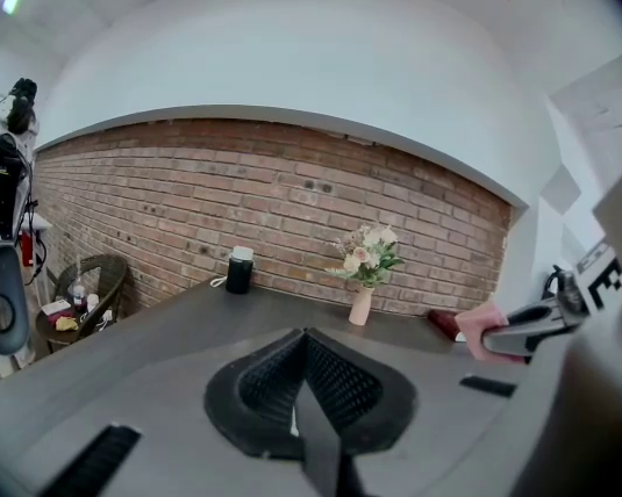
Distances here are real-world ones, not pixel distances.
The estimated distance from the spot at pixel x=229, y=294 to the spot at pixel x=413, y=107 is 0.96 m.
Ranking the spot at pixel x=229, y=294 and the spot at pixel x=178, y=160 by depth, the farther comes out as the spot at pixel x=178, y=160.
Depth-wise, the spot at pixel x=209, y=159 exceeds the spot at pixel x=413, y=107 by 0.14 m.
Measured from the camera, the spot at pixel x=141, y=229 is 0.66 m away.
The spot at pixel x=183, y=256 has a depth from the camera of 0.67 m.
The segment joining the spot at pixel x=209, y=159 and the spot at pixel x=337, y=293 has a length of 0.79 m.
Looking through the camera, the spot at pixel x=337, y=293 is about 0.70 m away.
